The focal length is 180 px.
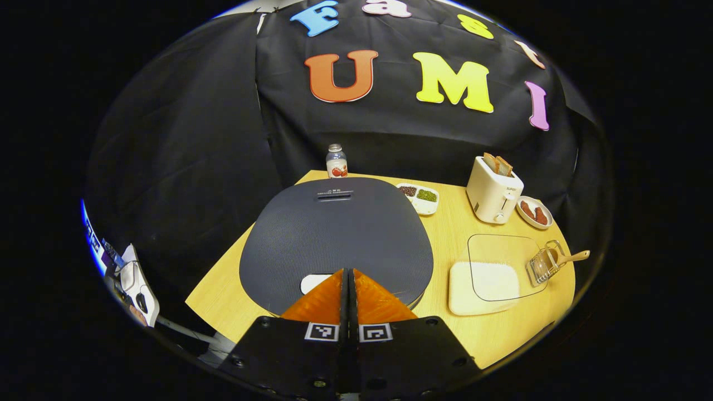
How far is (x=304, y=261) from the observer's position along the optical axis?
15.1 cm

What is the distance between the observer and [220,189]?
2.074 ft

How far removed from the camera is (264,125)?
2.276ft

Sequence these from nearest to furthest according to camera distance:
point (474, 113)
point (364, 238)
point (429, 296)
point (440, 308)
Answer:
1. point (364, 238)
2. point (440, 308)
3. point (429, 296)
4. point (474, 113)

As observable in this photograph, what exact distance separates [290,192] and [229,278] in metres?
0.319

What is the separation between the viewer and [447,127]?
0.595m

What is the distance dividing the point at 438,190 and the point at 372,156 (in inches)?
12.81

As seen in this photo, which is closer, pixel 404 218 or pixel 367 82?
pixel 404 218

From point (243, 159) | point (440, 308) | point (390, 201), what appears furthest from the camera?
point (243, 159)

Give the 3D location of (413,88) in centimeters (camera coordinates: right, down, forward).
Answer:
(22.6, -50.6, 53.1)

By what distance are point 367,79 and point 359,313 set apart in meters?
0.773

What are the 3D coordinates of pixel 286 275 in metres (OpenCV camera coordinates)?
(-0.062, 0.075, 0.138)

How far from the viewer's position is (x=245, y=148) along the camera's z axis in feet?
2.188

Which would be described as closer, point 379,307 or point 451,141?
point 379,307

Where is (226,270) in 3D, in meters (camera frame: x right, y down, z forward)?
(-0.331, 0.199, 0.332)

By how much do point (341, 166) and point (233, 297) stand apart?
0.498 metres

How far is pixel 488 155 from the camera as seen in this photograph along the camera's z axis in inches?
16.94

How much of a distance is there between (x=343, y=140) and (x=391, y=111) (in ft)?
0.822

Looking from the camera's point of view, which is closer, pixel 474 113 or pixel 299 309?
pixel 299 309

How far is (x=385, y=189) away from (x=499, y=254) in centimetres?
38.3

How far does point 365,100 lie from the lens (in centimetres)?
59.9

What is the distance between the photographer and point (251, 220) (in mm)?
822

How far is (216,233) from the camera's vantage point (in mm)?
661
